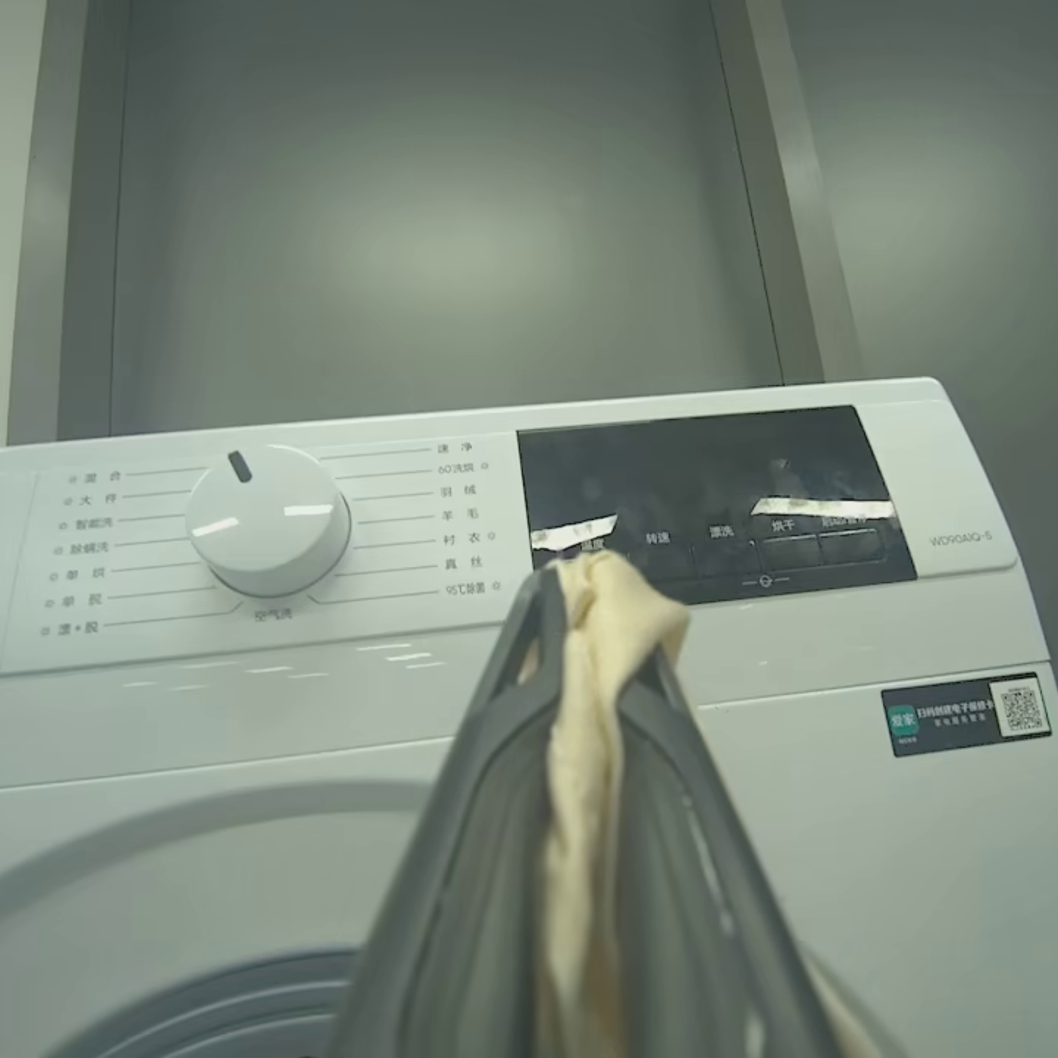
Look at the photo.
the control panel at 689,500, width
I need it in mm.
Something like 69 millimeters.
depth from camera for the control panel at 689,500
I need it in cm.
26.0 centimeters.
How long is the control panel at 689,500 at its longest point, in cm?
Best guess, 13.5 centimeters.
